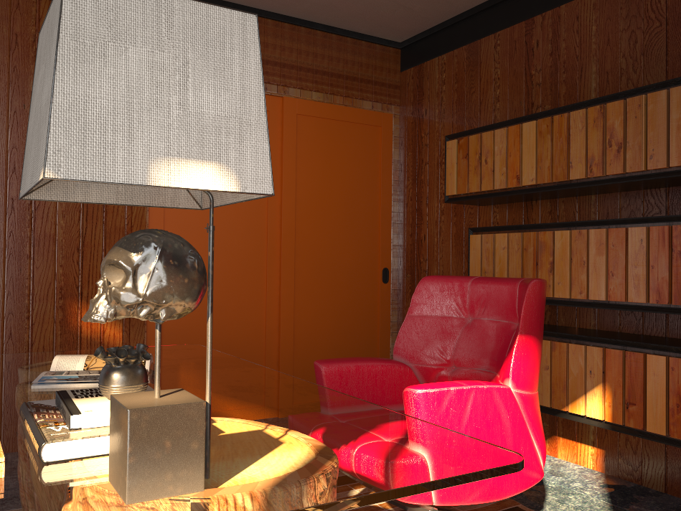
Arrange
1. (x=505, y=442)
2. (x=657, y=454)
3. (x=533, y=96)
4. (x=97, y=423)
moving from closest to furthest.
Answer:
(x=97, y=423) < (x=505, y=442) < (x=657, y=454) < (x=533, y=96)

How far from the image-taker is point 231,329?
12.8 ft

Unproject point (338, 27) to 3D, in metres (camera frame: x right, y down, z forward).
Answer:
(-0.01, -1.52, 4.25)

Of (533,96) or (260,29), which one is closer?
(533,96)

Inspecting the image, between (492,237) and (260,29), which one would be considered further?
(260,29)

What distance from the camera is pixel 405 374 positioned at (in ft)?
7.64

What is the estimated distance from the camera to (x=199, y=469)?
3.24 feet

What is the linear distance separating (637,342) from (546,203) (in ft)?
3.34

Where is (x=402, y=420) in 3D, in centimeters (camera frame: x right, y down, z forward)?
(14, 38, 146)

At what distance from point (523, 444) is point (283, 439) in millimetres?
939

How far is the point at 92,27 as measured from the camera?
0.83 m

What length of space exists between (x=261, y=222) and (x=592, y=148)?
6.67ft

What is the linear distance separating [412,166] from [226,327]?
5.52 ft

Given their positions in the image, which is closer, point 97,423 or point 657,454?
point 97,423

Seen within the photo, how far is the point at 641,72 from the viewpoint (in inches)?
117

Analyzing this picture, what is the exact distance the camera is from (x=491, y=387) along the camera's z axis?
6.08ft

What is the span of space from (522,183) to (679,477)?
4.87 feet

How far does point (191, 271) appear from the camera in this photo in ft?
3.24

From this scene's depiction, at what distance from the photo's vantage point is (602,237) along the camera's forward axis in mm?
2768

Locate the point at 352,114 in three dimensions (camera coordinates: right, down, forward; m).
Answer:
(0.08, -0.96, 4.35)

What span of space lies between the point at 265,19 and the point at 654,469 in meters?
3.28

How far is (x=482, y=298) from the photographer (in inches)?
92.0

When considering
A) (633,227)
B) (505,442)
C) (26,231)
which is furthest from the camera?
(26,231)
